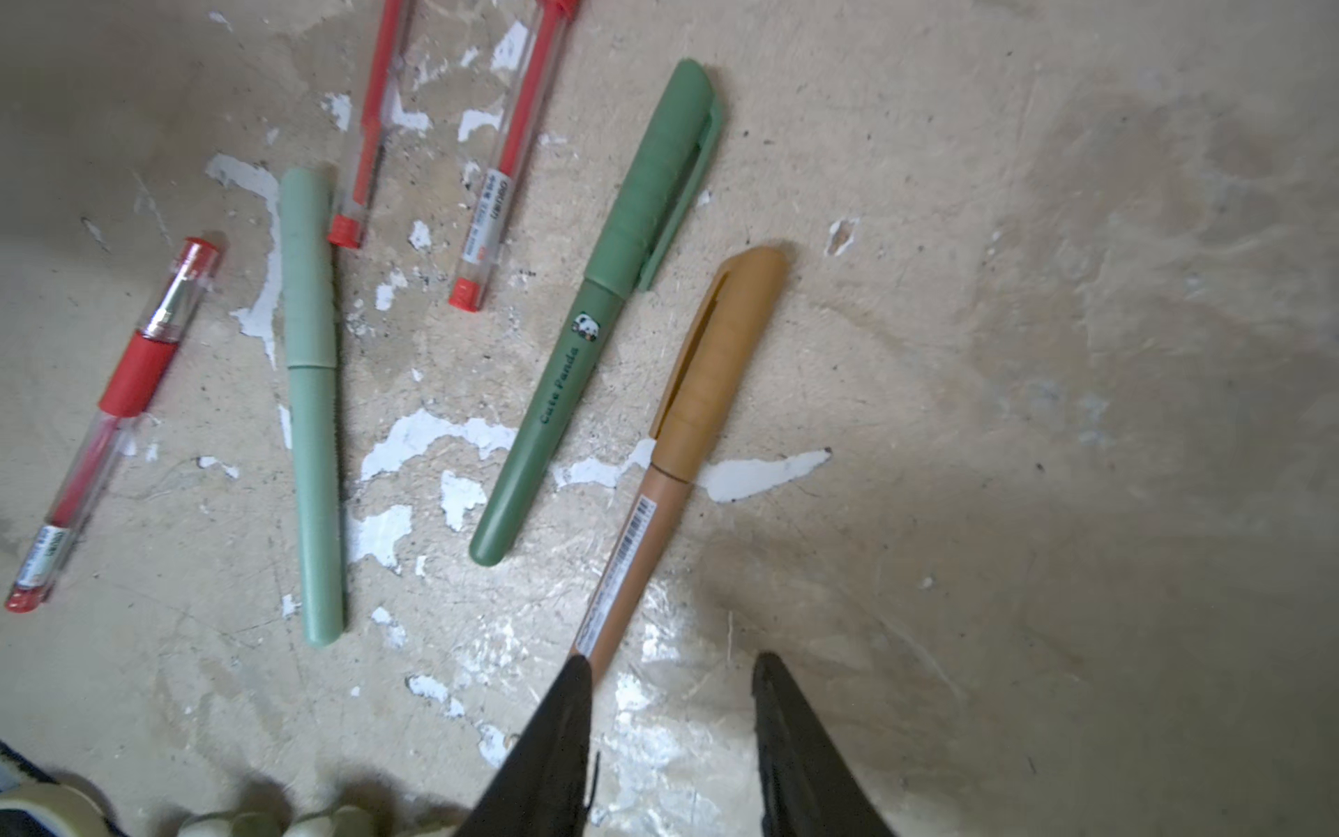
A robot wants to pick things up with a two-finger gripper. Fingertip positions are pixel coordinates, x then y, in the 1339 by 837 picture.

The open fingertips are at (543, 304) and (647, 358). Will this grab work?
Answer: Yes

